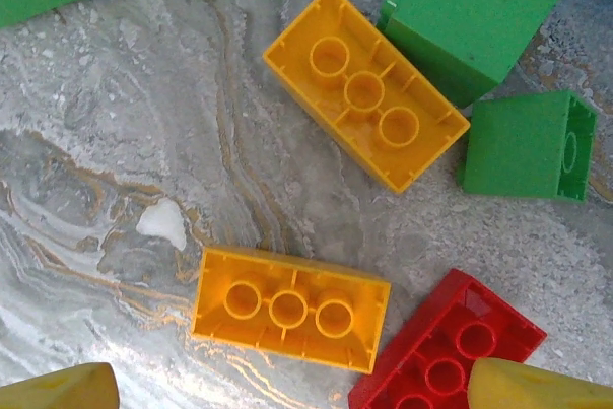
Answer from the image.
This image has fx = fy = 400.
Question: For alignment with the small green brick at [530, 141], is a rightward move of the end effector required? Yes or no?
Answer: yes

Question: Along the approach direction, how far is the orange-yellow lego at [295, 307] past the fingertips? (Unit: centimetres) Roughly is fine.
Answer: 5 cm

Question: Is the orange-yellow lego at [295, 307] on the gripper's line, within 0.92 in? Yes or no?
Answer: yes

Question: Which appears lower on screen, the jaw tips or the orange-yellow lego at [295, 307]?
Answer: the jaw tips

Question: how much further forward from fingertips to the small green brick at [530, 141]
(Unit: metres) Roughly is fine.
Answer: 0.05 m

